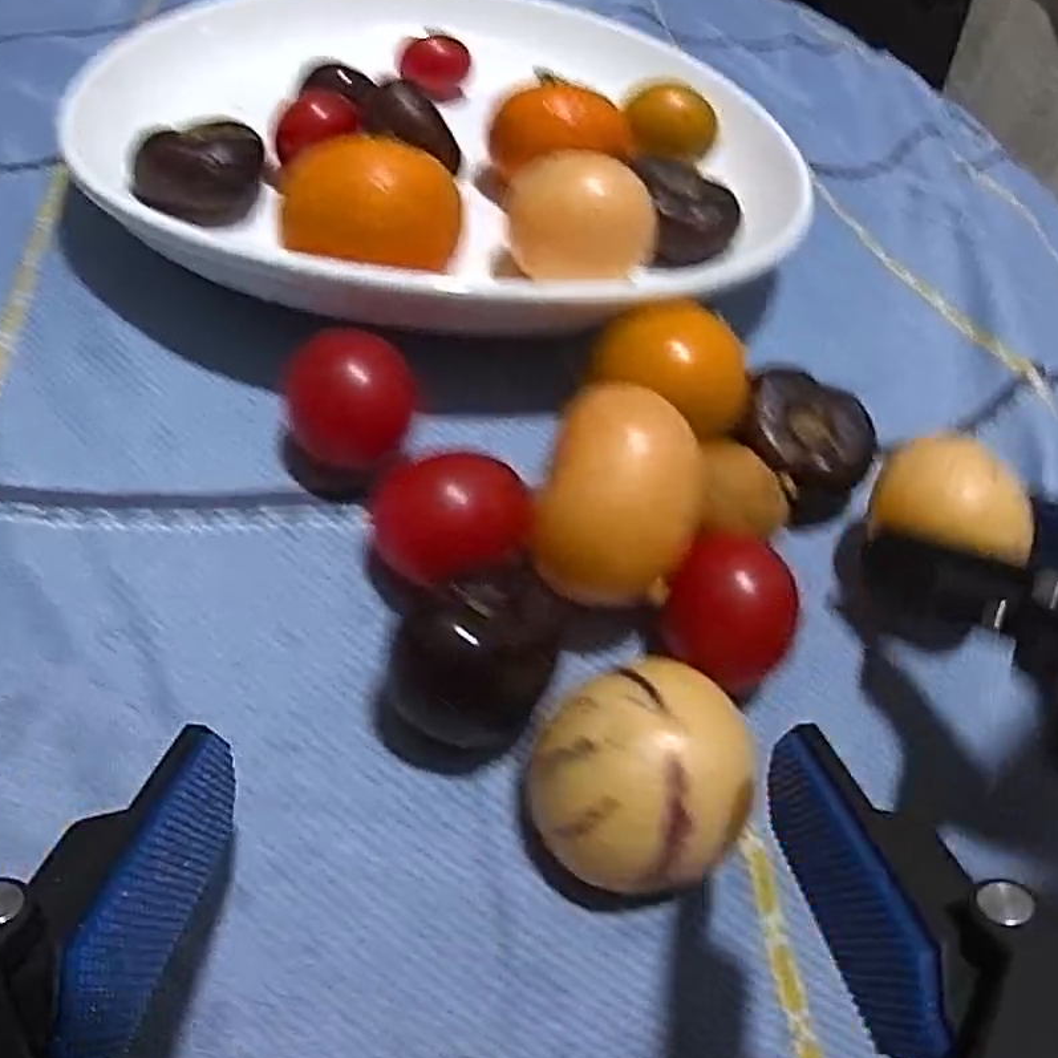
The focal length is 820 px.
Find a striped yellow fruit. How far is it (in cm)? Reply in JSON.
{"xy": [639, 775], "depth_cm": 12.1}
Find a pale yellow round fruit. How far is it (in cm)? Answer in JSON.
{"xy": [951, 497], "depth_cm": 16.0}
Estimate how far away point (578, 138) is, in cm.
23.0
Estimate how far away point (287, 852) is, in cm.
13.2
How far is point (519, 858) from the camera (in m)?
0.139
